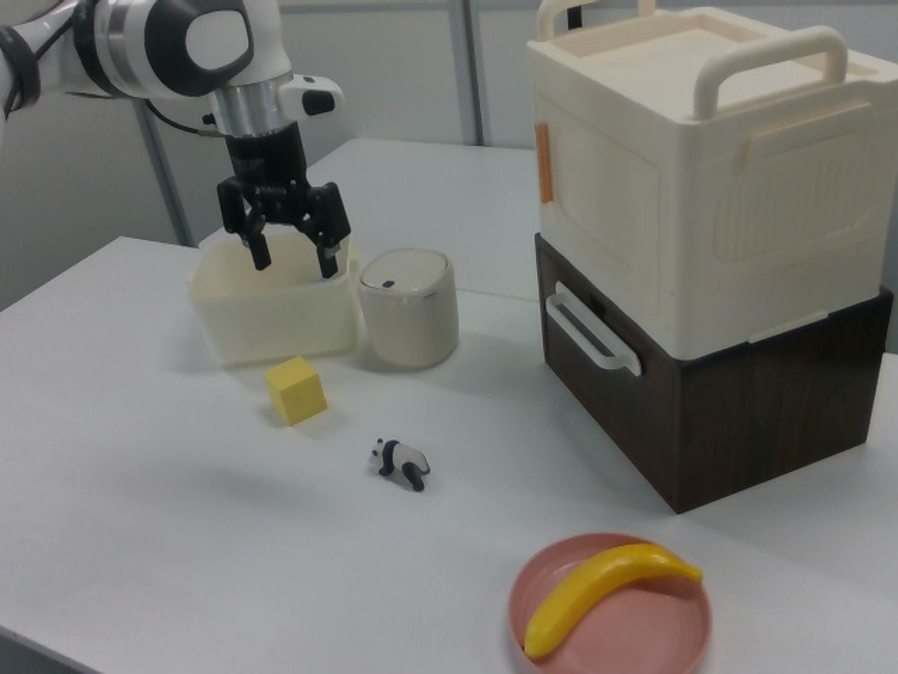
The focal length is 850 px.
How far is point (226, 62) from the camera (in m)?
0.74
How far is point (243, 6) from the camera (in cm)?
76.9
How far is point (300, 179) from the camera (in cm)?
87.7
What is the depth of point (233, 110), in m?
0.82
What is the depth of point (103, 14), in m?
0.72
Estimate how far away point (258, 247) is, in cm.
95.5
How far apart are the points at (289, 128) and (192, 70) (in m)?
0.16
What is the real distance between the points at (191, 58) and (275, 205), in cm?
20.1
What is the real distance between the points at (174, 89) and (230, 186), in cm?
19.9
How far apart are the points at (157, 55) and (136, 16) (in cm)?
3.5
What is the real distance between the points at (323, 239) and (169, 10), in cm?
27.4
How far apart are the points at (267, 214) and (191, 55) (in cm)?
22.3
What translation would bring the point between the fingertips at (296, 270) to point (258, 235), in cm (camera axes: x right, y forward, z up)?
-4.3, 0.3, 4.0
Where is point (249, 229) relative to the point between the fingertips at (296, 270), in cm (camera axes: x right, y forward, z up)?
-4.9, -1.7, 4.3
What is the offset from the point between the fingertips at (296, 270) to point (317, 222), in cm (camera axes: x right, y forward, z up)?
3.1, -4.6, 4.7
